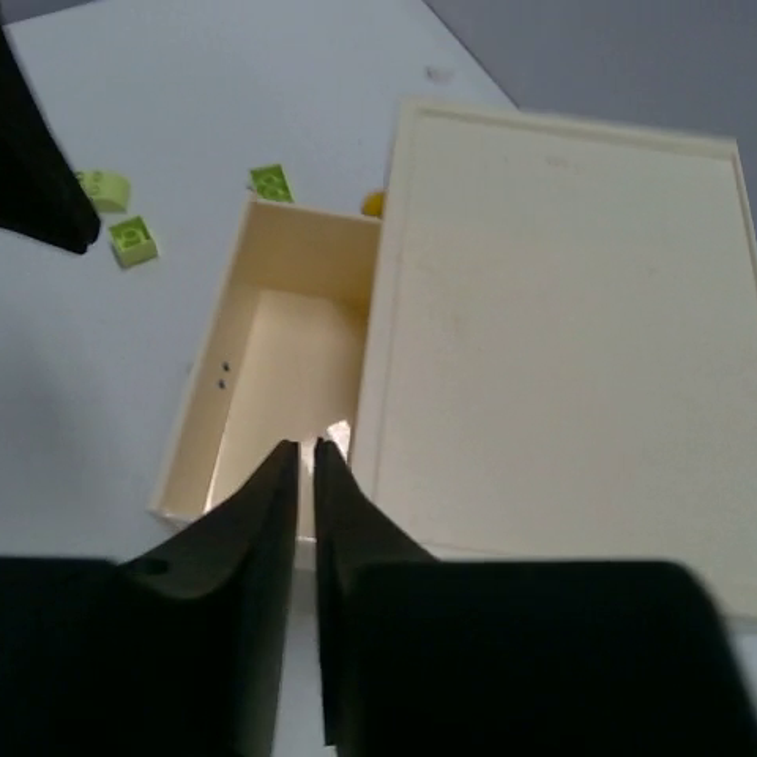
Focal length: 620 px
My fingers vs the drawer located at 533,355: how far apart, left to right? right 87 mm
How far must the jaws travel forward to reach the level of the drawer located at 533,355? 88 mm
